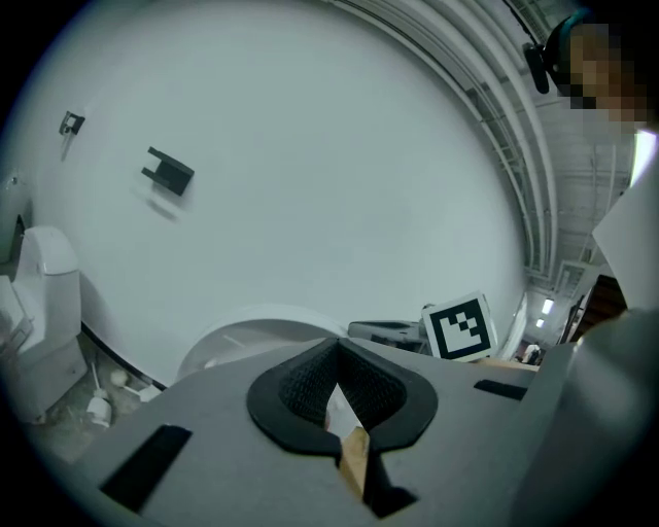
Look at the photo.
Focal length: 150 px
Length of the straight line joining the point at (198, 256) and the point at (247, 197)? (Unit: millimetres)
267 mm
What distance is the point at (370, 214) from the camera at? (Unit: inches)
23.4 in
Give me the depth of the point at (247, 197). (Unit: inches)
17.9 in
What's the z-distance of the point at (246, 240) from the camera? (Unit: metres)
0.480 m
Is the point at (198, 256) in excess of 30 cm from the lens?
Yep
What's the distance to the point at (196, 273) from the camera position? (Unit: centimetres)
44.1 cm
